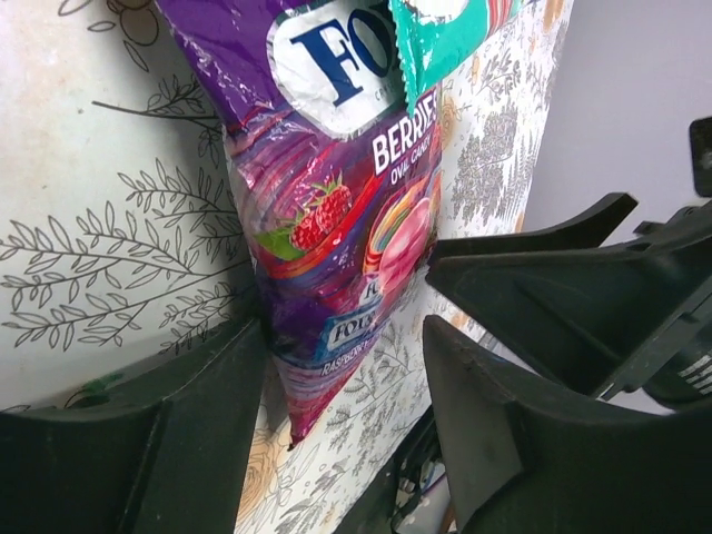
**what depth is the spot at pixel (131,228) at
Roughly is fine. Answer in a sentence.**
The distance between the lens and the spot at pixel (131,228) is 10 cm.

**At which pixel can you see the purple candy bag, and how far away, in cm?**
(334,223), 12 cm

**Please tell me the depth of the table located at (100,223) as seen from the camera. Roughly is fine. Answer in a sentence.**
The estimated depth of the table located at (100,223) from the camera is 10 cm.

